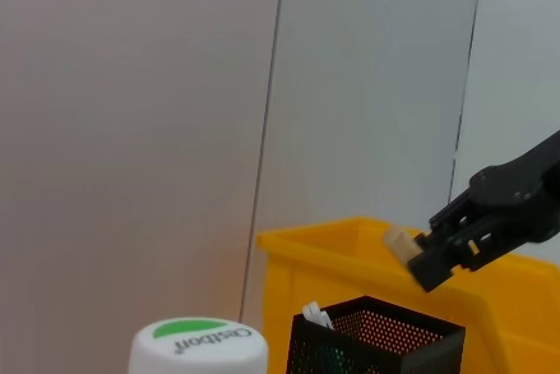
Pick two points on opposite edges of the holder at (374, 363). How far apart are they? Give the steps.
Actual size ≈ 9.7 cm
Edge pixels: (287, 361), (461, 361)
Apparent size = 461 - 287 = 174 px
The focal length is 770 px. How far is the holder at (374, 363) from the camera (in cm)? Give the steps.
Distance = focal length * actual size / apparent size = 770 * 9.7 / 174 = 42.9 cm
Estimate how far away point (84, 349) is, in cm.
50.9
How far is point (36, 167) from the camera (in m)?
0.458
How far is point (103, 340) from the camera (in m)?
0.522
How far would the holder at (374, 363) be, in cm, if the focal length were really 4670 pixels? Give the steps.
Distance = focal length * actual size / apparent size = 4670 * 9.7 / 174 = 260.3 cm
